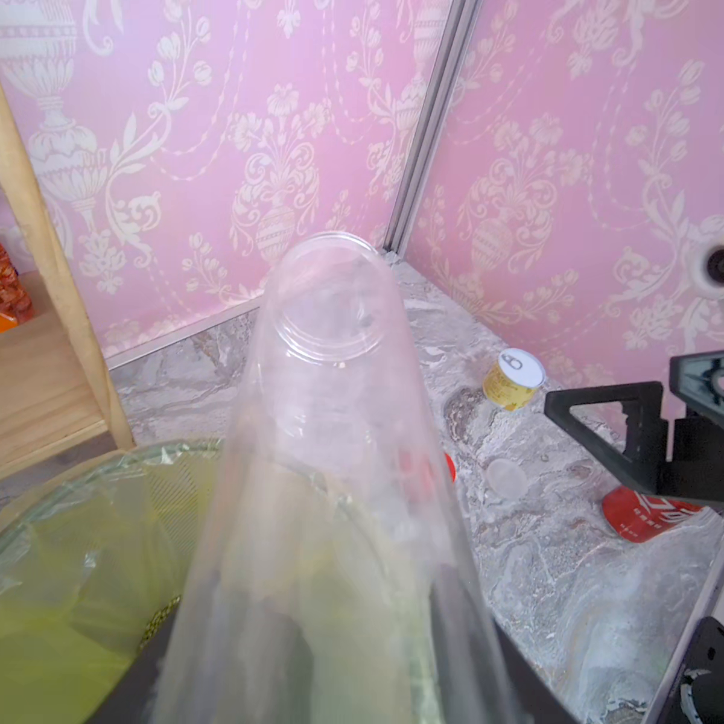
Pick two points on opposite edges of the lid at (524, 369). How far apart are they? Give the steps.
True size ≈ 7.5 cm
Edge pixels: (499, 357), (545, 379)
Apparent size = √((545 − 499)² + (379 − 357)²) = 51 px
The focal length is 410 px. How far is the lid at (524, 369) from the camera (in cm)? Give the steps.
Depth = focal length × true size / apparent size = 410 × 7.5 / 51 = 60.3 cm
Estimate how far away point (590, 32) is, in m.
0.548
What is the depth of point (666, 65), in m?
0.504
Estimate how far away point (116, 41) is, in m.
0.404
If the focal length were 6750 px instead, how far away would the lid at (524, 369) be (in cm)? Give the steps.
Depth = focal length × true size / apparent size = 6750 × 7.5 / 51 = 992.6 cm
